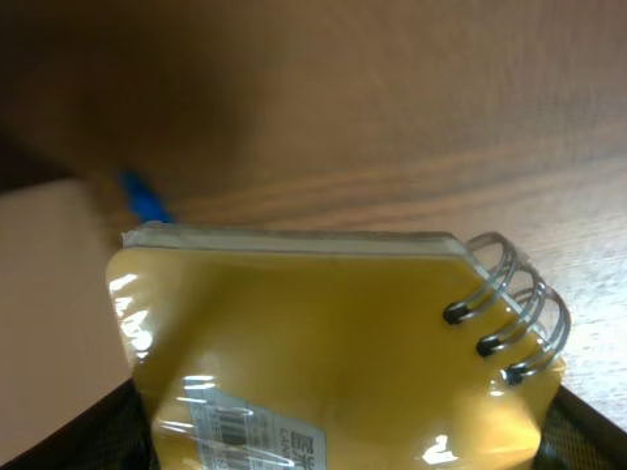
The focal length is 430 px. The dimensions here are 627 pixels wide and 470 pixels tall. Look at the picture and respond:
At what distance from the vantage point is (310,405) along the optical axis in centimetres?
7.3

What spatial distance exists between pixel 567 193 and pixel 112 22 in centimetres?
21.7

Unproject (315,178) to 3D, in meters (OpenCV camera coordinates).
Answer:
(0.001, -0.027, 0.200)

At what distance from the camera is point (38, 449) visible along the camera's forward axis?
6.3 cm

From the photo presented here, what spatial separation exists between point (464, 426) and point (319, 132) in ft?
0.48

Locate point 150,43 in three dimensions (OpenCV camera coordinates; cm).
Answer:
(-7.1, -8.4, 19.1)

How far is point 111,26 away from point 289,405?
0.19 m

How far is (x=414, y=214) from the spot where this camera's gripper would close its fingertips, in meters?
0.12

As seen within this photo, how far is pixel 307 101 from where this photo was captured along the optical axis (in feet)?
0.62

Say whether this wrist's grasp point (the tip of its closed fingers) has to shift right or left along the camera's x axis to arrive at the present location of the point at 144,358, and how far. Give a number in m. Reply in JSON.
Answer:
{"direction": "left", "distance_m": 0.035}

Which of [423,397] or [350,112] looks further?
[350,112]

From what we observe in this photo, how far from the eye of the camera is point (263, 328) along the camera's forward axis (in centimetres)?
7.0

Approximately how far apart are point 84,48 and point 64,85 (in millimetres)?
20

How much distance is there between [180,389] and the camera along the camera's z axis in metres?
0.07

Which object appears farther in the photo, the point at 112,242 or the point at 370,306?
the point at 112,242

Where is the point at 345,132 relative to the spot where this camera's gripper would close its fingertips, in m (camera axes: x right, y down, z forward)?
(0.008, -0.081, 0.097)

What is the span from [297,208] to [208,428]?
13.8 centimetres

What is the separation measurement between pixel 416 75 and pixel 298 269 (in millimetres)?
142

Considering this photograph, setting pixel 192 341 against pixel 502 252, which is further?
pixel 502 252

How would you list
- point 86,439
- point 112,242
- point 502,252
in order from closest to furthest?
1. point 86,439
2. point 502,252
3. point 112,242

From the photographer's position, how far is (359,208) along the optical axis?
20.2cm

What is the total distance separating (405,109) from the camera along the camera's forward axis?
0.605 feet

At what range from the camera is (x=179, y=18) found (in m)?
0.19

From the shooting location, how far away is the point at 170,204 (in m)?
0.21

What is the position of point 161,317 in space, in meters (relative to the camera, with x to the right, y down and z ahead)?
(-0.025, 0.014, 0.072)

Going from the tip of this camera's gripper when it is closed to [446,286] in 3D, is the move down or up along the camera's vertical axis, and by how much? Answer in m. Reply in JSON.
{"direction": "up", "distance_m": 0.027}

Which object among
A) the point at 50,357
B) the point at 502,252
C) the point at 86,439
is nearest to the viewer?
the point at 86,439
